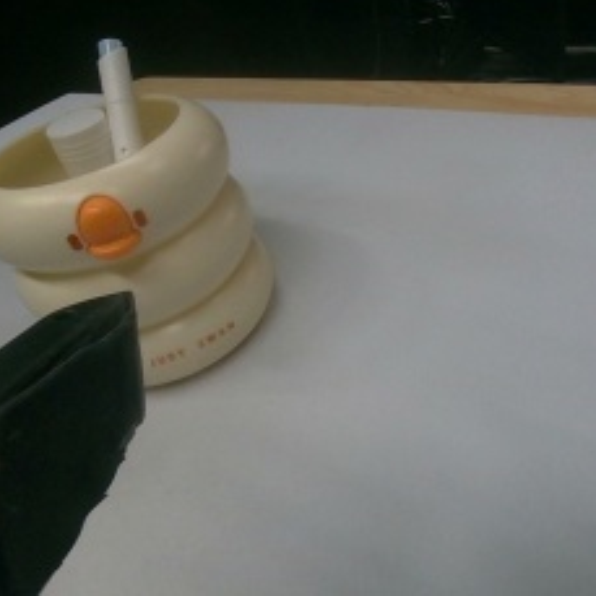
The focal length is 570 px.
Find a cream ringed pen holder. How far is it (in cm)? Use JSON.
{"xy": [139, 225], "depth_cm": 19.5}
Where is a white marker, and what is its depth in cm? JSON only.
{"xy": [115, 76], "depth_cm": 22.4}
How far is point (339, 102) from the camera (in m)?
0.52
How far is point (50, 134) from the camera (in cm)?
23.2
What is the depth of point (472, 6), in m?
1.90
